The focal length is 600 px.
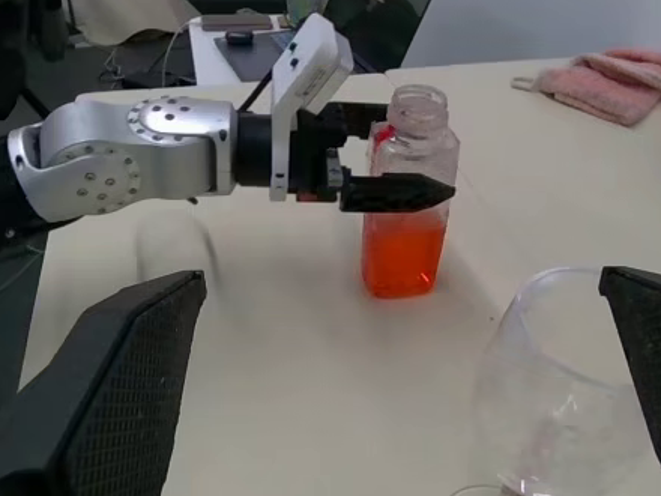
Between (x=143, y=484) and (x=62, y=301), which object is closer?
(x=143, y=484)

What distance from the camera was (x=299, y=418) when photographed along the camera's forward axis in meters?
0.366

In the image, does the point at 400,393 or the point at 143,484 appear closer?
the point at 143,484

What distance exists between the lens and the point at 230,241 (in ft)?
1.618

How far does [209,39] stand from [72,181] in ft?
3.151

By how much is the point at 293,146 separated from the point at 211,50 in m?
0.894

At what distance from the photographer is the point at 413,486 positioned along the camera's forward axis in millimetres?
333

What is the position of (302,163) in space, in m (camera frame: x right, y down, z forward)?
(-0.018, -0.056, 0.387)

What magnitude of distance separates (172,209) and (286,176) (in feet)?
0.579

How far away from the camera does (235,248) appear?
19.15 inches

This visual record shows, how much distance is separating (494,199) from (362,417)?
282mm

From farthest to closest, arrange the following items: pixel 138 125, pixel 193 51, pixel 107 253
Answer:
1. pixel 193 51
2. pixel 107 253
3. pixel 138 125

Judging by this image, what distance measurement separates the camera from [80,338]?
2.88 inches

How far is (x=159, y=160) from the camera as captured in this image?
1.190ft

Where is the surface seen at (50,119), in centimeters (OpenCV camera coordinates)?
(-17.0, -7.8, 35.9)

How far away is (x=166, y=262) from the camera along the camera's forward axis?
46.8cm

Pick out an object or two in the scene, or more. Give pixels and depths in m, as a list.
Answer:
- drink [401, 256]: 0.430 m

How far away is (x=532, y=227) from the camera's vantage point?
0.529m
